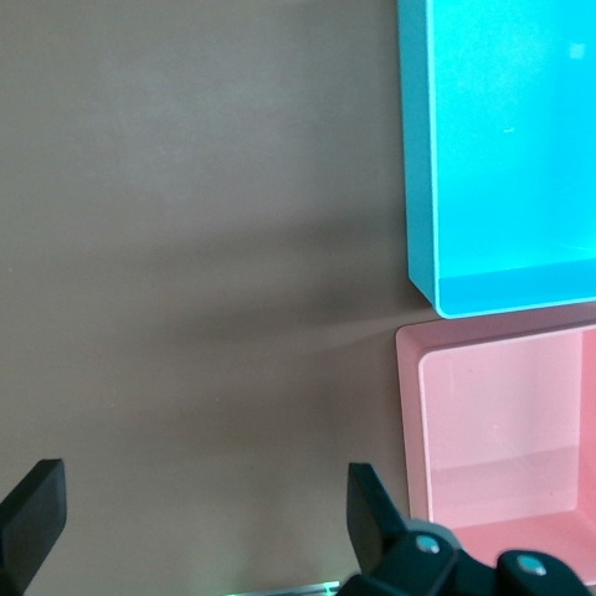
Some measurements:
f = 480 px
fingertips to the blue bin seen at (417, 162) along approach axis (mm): 312
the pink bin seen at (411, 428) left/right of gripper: right
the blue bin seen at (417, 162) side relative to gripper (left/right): right
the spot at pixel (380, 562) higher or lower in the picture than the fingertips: lower
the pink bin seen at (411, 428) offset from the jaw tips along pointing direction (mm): 365
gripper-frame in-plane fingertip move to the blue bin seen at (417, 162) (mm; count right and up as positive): 181, 156
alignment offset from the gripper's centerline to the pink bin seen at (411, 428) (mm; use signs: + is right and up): 206, -130
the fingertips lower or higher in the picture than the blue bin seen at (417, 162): lower
